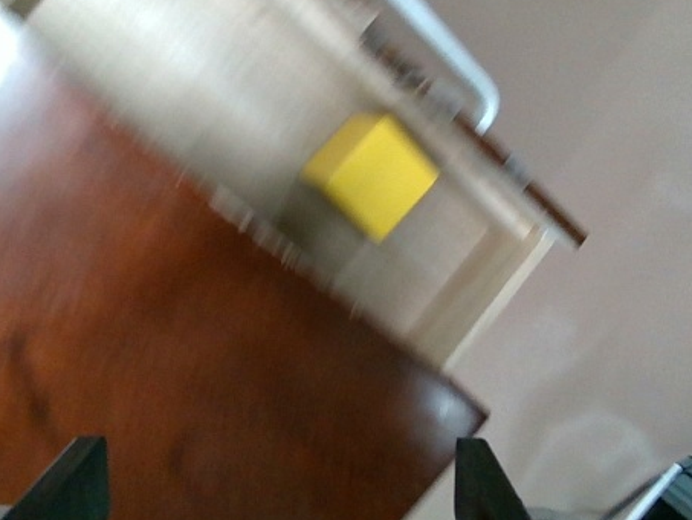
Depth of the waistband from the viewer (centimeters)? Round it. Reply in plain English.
I don't see the waistband anywhere in the frame.

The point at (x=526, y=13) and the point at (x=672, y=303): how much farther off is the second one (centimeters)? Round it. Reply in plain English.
My estimate is 16cm.

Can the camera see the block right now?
Yes.

